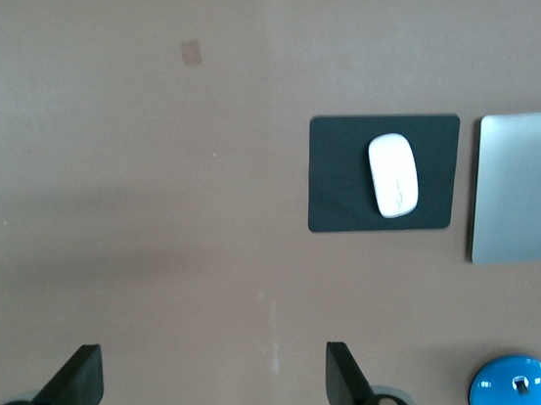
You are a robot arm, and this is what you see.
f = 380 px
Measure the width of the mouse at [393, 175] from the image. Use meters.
Around 0.062 meters, I'd say.
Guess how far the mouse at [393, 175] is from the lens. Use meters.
It's about 0.516 meters away.
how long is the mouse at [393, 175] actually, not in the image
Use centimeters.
11.5 centimeters, roughly.
